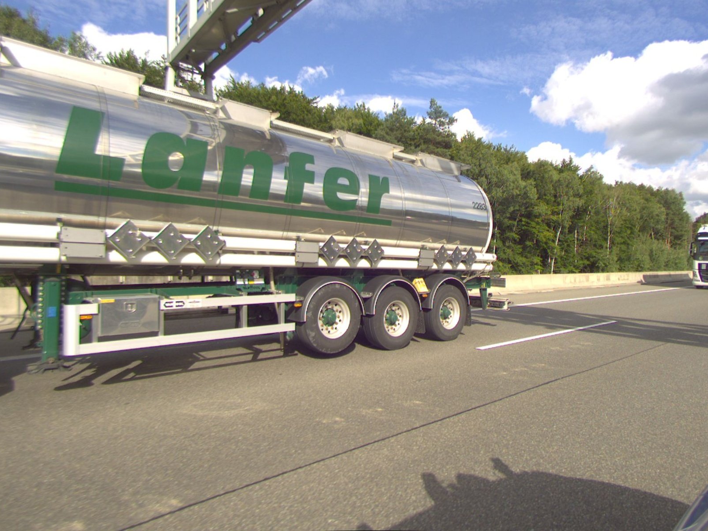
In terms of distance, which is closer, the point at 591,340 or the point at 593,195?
the point at 591,340

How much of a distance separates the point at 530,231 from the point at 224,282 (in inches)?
2379

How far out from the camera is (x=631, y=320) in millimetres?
10935

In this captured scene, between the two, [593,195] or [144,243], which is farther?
[593,195]

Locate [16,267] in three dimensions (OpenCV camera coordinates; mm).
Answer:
(-3600, 13, 4886)

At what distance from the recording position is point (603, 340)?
8.12 meters

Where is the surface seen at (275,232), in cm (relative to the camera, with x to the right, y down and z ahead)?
(-111, -45, 627)

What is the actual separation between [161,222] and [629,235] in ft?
292

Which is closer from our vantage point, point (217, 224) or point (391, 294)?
point (217, 224)

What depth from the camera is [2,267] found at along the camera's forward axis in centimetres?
482

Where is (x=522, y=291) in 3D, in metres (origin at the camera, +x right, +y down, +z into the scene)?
(8.26, 1.24, 21.10)

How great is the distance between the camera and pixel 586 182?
67953 millimetres

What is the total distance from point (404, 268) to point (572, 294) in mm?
14424

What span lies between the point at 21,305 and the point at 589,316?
39.3 feet

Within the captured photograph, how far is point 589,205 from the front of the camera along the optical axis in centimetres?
6915

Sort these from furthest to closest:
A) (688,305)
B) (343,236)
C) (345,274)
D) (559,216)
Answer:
1. (559,216)
2. (688,305)
3. (345,274)
4. (343,236)

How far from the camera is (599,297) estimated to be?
59.8 feet

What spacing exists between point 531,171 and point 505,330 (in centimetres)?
5637

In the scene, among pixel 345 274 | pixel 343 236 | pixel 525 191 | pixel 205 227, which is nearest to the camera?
pixel 205 227

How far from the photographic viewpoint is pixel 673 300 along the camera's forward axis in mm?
17097

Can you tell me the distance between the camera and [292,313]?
823 centimetres

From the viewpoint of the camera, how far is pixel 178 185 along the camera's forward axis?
17.7ft

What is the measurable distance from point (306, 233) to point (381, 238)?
1.47m
